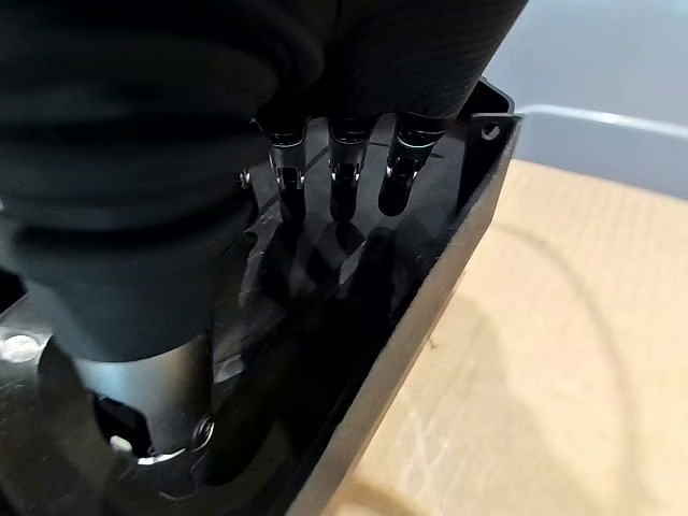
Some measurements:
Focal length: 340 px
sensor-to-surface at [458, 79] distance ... 72 mm
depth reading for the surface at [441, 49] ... 63 mm
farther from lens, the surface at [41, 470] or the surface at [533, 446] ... The surface at [533, 446]
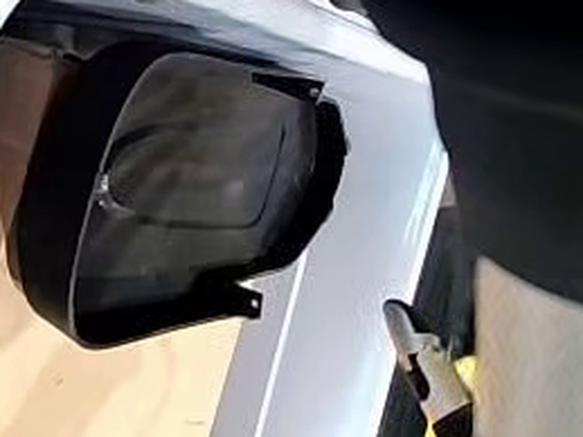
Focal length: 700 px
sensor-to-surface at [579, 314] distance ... 72 mm
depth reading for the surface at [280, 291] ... 534 mm
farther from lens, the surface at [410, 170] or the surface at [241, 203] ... The surface at [410, 170]
